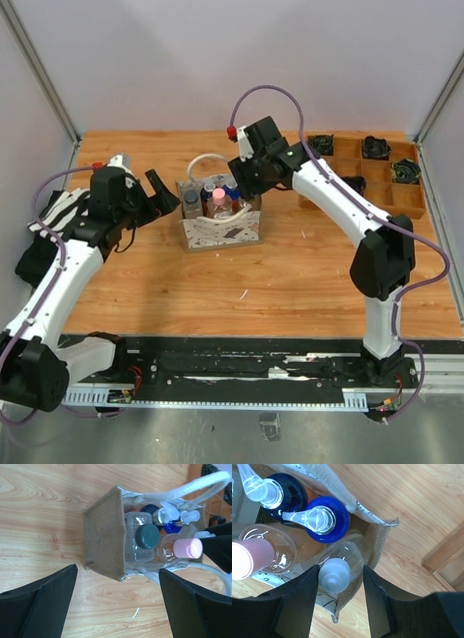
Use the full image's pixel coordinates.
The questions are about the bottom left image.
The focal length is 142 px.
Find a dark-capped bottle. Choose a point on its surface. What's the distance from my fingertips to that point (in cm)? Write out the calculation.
Where the fingertips would meet: pixel (117, 570), depth: about 14.9 cm
Dark-capped bottle: pixel (147, 535), depth: about 19.0 cm
Forward = object depth - fingertip depth = 19.0 - 14.9 = 4.1 cm
Right of the fingertips: about 4.0 cm
Down from the fingertips: about -4.1 cm
Distance = sqrt(forward^2 + right^2 + down^2) = sqrt(4.1^2 + 4.0^2 + (-4.1)^2) = 7.0 cm
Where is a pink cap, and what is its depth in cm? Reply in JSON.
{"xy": [187, 548], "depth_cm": 20.6}
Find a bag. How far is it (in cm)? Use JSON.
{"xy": [105, 532], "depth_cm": 25.2}
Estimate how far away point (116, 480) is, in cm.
36.9
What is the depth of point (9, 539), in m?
0.26
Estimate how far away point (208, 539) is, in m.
0.24
